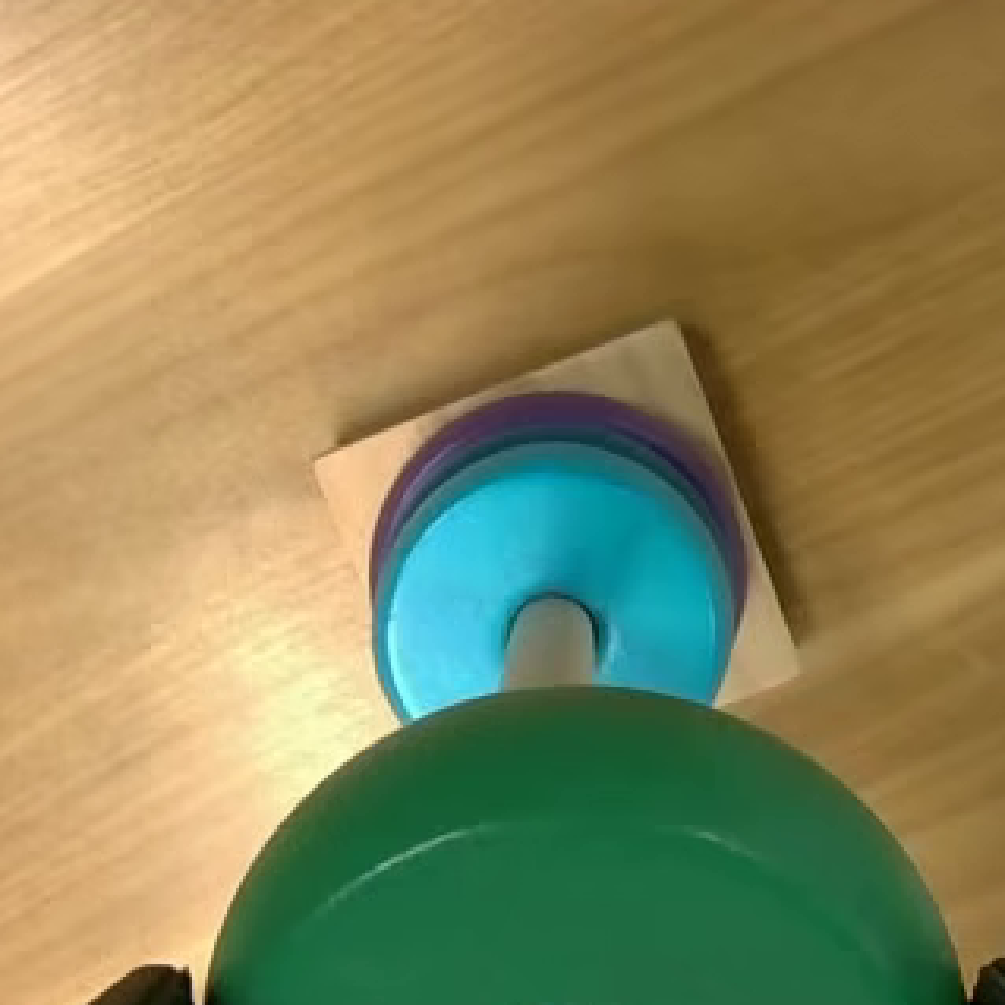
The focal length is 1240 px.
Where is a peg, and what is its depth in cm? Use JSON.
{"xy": [546, 650], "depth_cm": 18.8}
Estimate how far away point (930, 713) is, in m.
0.30
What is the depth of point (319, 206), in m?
0.27
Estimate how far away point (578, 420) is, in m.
0.23
